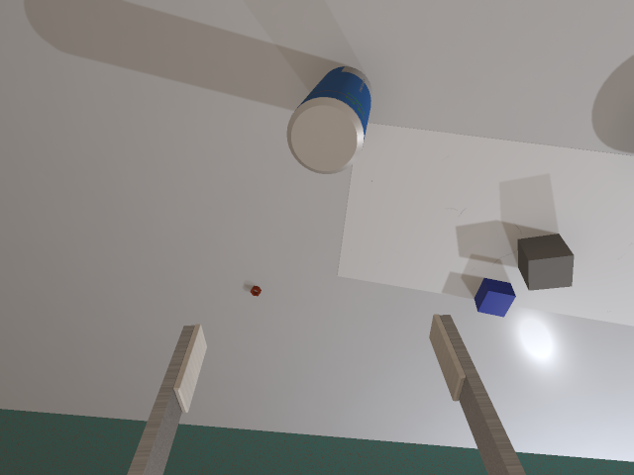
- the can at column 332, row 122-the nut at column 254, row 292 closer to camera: the can
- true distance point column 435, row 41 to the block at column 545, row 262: 9.5 in
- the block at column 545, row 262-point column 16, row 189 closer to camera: the block at column 545, row 262
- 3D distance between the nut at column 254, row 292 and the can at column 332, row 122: 13.1 in
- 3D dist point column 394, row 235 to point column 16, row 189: 19.8 in
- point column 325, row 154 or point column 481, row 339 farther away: point column 481, row 339
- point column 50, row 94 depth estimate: 16.2 in
